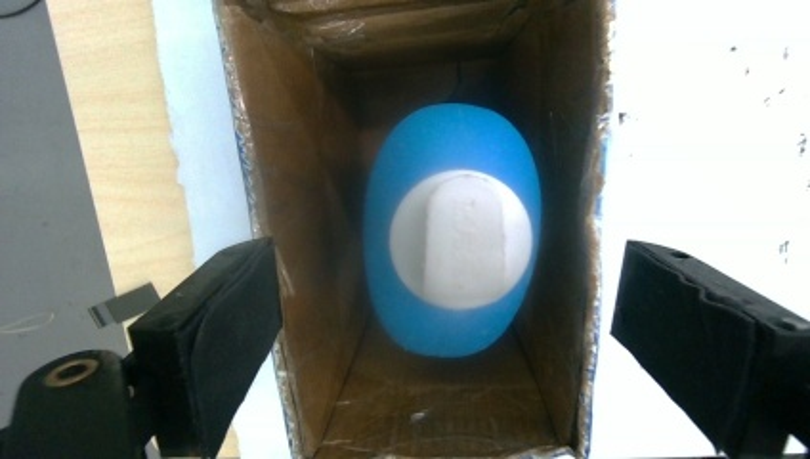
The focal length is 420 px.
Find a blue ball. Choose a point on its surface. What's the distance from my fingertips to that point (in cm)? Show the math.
Where the fingertips would meet: at (440, 257), depth ≈ 11.4 cm
Blue ball: at (451, 215), depth ≈ 8.6 cm
Ahead = object depth − fingertip depth = 8.6 − 11.4 = -2.8 cm
Right of the fingertips ≈ 0.0 cm
Down from the fingertips ≈ -1.1 cm
Total distance = √(ahead² + right² + down²) = √((-2.8)² + 0.0² + (-1.1)²) = 3.0 cm
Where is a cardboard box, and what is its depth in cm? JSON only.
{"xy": [308, 90], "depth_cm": 17.1}
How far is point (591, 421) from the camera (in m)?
0.129
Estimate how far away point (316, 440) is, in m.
0.153
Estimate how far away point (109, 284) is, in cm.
103.1
